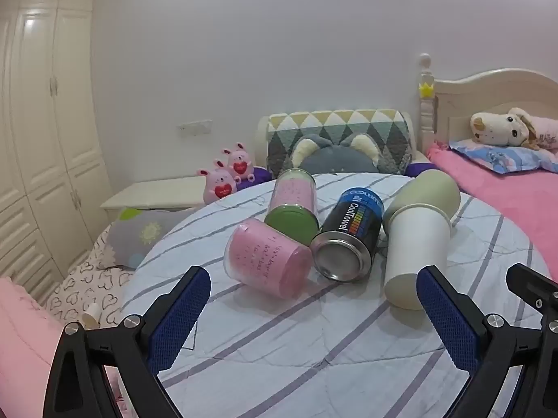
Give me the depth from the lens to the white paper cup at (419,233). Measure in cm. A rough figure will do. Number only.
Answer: 22
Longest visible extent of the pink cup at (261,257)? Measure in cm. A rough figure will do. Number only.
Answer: 8
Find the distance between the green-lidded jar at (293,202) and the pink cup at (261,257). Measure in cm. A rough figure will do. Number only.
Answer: 9
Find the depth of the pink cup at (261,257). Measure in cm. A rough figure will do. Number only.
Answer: 22
